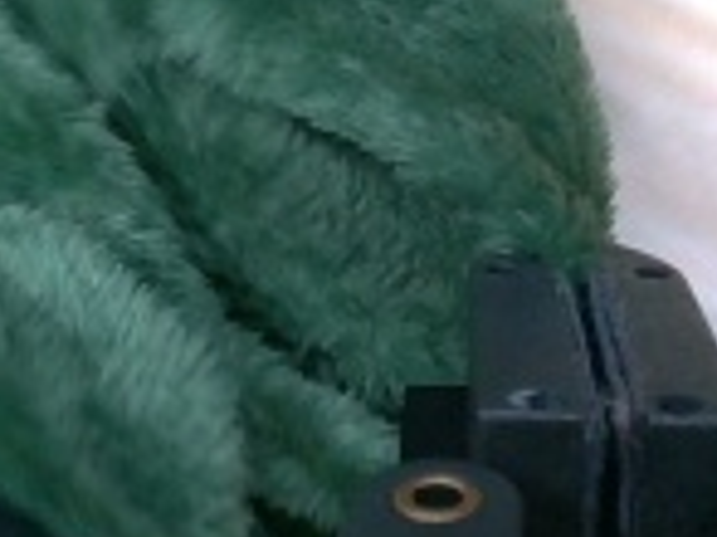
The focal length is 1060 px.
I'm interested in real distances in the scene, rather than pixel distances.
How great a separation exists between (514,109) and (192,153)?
0.120 ft

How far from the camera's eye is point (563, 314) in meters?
0.09

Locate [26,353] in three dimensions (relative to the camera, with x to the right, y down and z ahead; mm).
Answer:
(-28, 7, 93)

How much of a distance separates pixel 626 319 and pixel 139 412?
43 millimetres

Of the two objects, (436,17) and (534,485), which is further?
(436,17)

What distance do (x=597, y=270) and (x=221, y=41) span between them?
4.8 centimetres

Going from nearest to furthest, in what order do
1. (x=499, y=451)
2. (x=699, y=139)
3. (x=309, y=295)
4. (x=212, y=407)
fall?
(x=499, y=451) → (x=212, y=407) → (x=309, y=295) → (x=699, y=139)

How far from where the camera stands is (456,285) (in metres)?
0.11

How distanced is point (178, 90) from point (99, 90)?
0.01 m

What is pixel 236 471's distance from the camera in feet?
0.32

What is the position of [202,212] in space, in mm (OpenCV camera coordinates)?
(-17, -6, 123)

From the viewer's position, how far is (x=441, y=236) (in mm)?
112

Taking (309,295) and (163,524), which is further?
(309,295)

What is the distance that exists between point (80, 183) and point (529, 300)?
0.05 m

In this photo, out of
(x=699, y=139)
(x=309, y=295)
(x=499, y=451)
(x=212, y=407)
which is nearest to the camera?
(x=499, y=451)

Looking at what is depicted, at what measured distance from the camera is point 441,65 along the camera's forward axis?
0.12m

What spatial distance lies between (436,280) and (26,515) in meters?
0.05

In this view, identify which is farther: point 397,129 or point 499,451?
point 397,129

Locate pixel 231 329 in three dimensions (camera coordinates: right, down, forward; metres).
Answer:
(-0.014, 0.007, 0.120)

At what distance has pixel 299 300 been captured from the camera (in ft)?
0.39

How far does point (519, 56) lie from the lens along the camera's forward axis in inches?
4.63

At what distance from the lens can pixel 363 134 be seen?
109 millimetres

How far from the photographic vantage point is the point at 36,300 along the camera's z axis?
0.320ft
